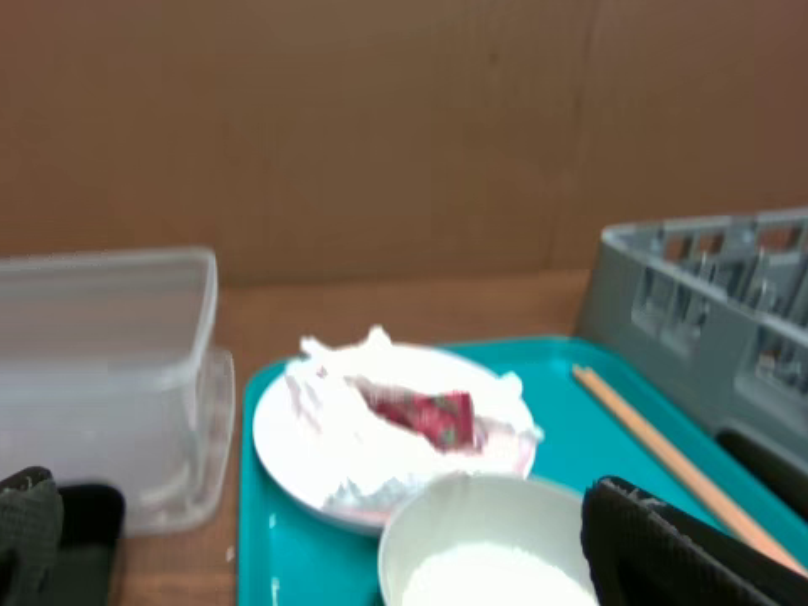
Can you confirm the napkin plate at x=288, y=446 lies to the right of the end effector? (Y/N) N
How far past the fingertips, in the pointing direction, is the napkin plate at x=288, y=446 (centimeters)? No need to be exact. ~21cm
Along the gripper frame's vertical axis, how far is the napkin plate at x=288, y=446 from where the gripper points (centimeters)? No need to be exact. down 17cm
